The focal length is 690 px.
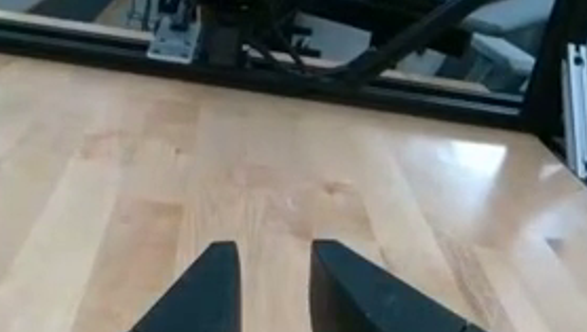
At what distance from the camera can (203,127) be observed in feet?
2.102

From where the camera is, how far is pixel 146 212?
18.88 inches

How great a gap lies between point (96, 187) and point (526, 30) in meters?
0.887

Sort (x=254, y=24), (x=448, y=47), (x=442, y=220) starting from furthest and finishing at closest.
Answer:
1. (x=448, y=47)
2. (x=254, y=24)
3. (x=442, y=220)

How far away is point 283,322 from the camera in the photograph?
39.9 cm

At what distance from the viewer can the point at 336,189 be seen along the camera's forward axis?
579 millimetres

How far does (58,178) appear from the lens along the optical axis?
0.499m

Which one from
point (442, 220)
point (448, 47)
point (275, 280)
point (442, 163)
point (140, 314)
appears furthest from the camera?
point (448, 47)

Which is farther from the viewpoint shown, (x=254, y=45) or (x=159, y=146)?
(x=254, y=45)

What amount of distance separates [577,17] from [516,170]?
196 millimetres

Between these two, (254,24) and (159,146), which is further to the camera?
(254,24)

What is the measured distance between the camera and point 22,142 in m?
0.539

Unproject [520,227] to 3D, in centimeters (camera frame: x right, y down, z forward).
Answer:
(18.0, 4.9, 57.9)

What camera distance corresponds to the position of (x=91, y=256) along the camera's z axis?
417mm

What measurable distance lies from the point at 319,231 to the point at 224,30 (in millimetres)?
331

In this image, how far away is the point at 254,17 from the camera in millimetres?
751

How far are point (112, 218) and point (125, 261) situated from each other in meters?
0.054

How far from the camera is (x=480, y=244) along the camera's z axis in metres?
0.538

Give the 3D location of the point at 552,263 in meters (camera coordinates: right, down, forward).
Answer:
(0.187, 0.071, 0.532)

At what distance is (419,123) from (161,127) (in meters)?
0.297

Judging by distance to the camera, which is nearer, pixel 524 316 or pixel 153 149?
pixel 524 316

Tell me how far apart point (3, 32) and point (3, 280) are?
0.464 meters

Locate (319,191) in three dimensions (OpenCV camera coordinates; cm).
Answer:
(1.9, 2.0, 56.8)
